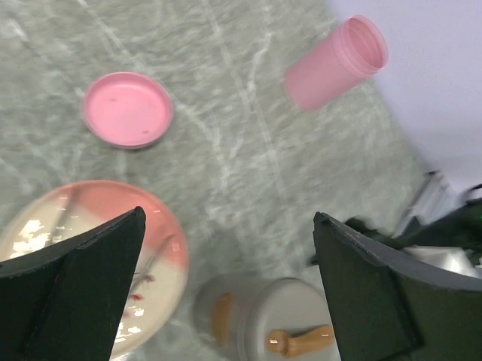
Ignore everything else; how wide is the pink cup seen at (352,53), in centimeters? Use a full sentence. Width-wise, the pink cup seen at (352,53) comes in at 9.5 centimeters.
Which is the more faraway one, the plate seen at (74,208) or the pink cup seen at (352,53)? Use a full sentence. Of the plate seen at (74,208) and the pink cup seen at (352,53), the one with the larger depth is the pink cup.
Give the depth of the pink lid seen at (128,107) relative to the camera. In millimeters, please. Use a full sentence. From the lens, the pink lid seen at (128,107) is about 414 millimeters away.
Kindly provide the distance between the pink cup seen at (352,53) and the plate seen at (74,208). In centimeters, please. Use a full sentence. Taking depth into account, the pink cup seen at (352,53) and the plate seen at (74,208) are 46.0 centimeters apart.
